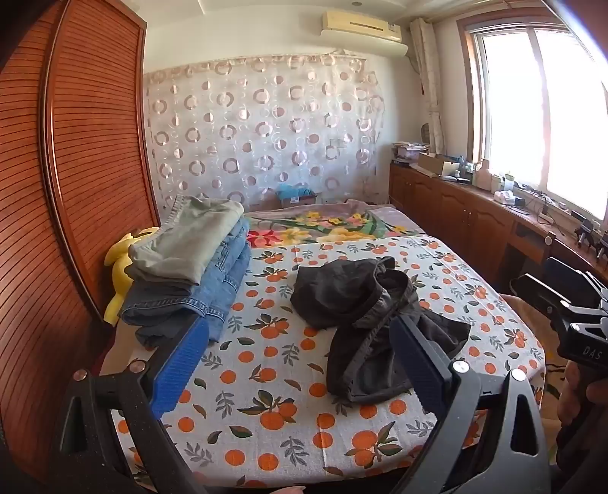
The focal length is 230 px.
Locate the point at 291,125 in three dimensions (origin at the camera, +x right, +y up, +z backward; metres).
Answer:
(-0.062, 1.149, -1.847)

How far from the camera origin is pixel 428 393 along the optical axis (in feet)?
0.222

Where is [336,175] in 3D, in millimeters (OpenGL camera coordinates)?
(357, 764, -2125)

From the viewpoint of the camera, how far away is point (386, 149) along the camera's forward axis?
81.95 inches

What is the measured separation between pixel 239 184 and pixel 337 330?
6.420 ft

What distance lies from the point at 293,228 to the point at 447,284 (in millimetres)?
944

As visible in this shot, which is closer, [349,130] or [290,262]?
[290,262]

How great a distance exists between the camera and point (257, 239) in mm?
1160

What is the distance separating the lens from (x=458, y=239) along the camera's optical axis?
143.7 cm

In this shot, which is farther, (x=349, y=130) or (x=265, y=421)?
(x=349, y=130)

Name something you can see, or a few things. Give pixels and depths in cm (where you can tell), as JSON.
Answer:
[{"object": "floral blanket", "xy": [323, 224], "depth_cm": 130.1}, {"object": "wooden wardrobe", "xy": [57, 190]}, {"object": "yellow plush toy", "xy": [122, 266]}]

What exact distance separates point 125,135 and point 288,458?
4.184 feet

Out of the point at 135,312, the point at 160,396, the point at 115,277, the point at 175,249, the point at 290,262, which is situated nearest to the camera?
the point at 160,396

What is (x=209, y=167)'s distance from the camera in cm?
189.5

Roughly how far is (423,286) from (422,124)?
7.932 feet

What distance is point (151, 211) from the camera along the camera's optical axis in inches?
42.84

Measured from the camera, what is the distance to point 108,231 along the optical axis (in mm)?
704

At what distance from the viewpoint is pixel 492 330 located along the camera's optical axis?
28.1 cm
